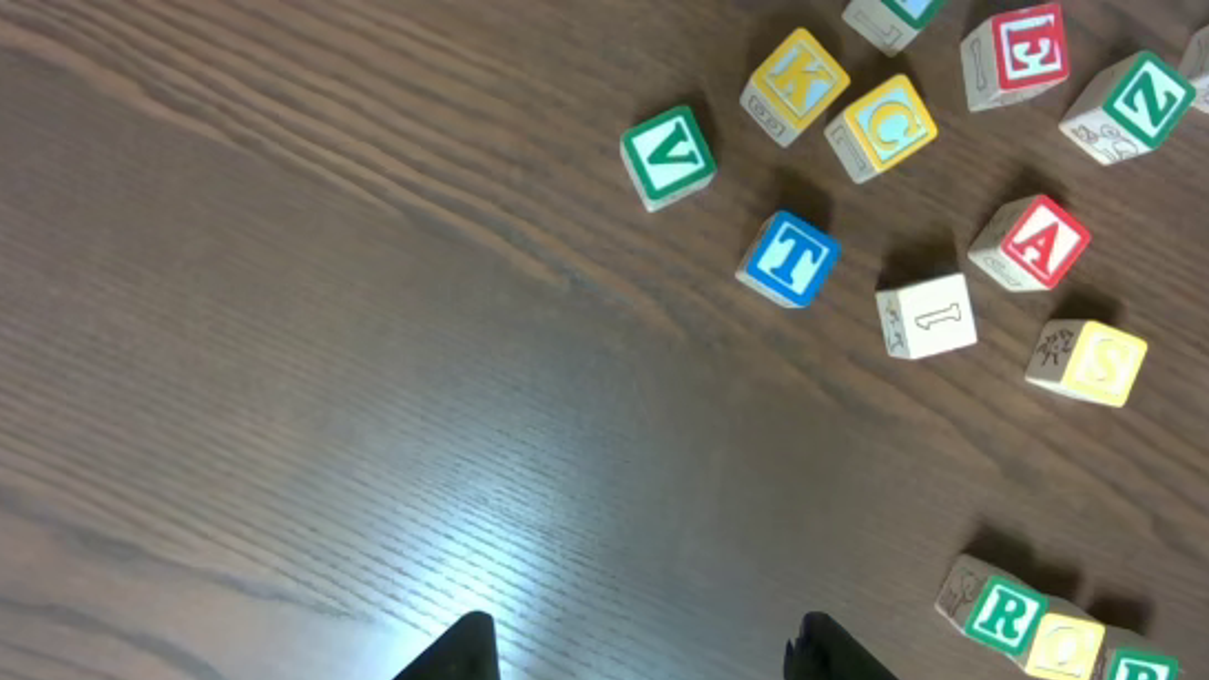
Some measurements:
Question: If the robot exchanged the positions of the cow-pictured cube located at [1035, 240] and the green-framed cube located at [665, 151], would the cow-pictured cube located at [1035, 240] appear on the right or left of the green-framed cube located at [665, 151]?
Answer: left

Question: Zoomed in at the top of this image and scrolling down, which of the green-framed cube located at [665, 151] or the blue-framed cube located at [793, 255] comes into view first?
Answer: the green-framed cube

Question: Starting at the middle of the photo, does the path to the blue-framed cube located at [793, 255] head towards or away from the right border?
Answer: towards

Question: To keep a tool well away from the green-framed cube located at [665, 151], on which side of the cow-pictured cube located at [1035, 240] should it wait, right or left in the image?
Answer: right

